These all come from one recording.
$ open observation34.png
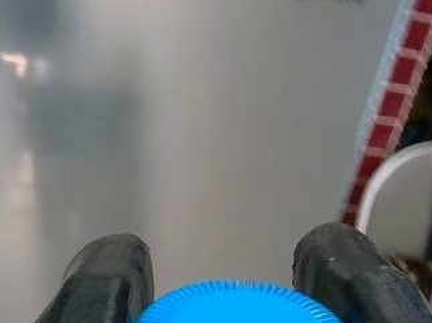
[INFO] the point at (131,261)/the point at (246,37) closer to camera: the point at (131,261)
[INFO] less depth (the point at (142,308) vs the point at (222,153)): the point at (142,308)
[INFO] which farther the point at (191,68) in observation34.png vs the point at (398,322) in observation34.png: the point at (191,68) in observation34.png
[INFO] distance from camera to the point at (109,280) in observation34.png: 3.0 inches
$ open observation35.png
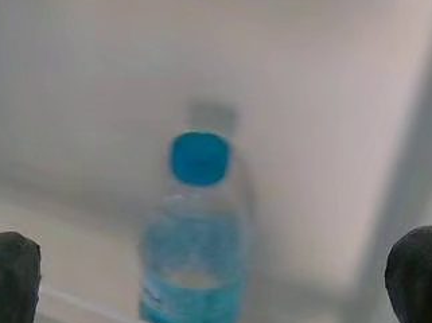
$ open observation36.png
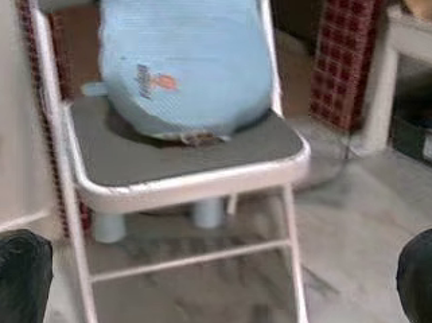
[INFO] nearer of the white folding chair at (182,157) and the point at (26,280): the point at (26,280)
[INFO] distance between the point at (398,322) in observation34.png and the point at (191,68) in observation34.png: 9.2 inches
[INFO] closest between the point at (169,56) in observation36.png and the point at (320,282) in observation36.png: the point at (169,56) in observation36.png
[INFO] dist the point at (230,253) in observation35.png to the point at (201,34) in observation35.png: 4.6 inches
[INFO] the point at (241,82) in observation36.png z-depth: 36.2 inches
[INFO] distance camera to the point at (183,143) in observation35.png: 10.7 inches
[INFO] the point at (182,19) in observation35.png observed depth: 11.5 inches
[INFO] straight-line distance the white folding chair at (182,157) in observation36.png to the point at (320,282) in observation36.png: 20.9 inches
